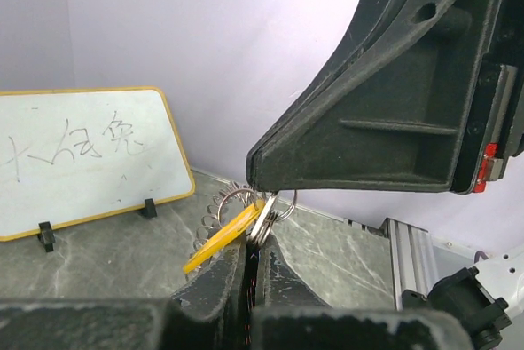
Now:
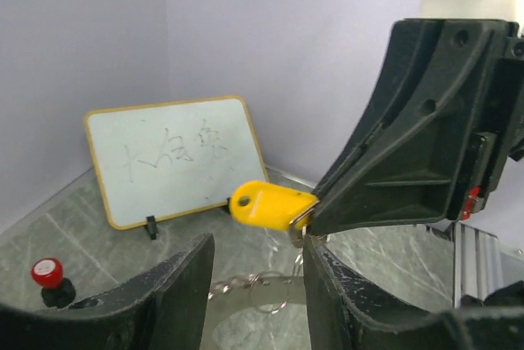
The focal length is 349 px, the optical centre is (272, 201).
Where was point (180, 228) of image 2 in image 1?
[85, 237]
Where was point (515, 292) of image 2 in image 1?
[460, 280]
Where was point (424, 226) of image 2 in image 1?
[361, 223]
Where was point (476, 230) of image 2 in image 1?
[409, 226]
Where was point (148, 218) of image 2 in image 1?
[41, 225]
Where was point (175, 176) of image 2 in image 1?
[79, 175]
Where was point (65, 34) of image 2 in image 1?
out of view
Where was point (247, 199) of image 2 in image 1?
moved
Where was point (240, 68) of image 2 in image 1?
[158, 58]
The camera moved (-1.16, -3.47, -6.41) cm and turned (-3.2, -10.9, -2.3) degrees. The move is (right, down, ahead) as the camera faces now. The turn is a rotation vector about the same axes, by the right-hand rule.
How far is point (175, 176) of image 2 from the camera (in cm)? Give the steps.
Same point in image 1: (79, 175)
Lens distortion: small
Without the rotation = (79, 175) rotated by (3.2, 10.9, 2.3) degrees = (159, 152)
Parallax in y = 152 - 176 = -24 px
Pixels from centre = 152 - 201 = -49 px
Depth = (focal length · move down - pixels from centre · move ahead) / parallax = (349 · (-3.47) - (-49) · (-6.41)) / (-24) = (-1211.03 - 314.09) / (-24) = -1525.12 / (-24) = 63.5 cm
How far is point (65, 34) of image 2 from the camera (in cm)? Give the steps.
Same point in image 1: out of view, so can't triangulate
Depth by eye ≈ 53.7 cm
